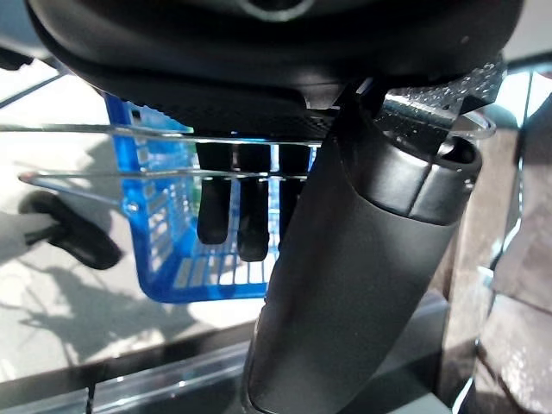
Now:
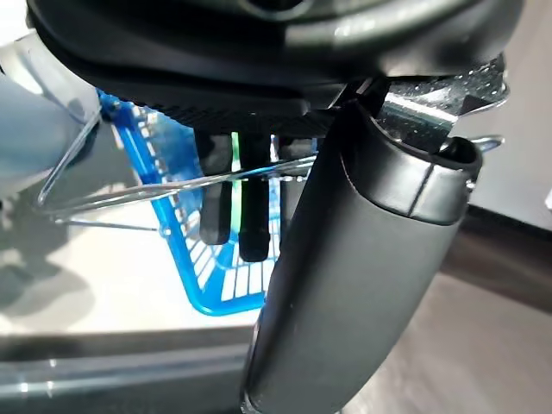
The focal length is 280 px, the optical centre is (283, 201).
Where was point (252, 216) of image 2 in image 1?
moved
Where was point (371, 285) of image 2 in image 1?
moved
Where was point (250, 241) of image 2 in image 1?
moved
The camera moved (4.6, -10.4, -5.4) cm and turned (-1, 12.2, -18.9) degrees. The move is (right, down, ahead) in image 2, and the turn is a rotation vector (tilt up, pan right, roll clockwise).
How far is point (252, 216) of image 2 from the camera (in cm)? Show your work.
In image 1: it moved, so can't triangulate
Depth by eye ≈ 15.4 cm
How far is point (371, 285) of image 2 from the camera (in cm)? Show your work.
In image 1: it moved, so can't triangulate
Depth by eye ≈ 7.2 cm
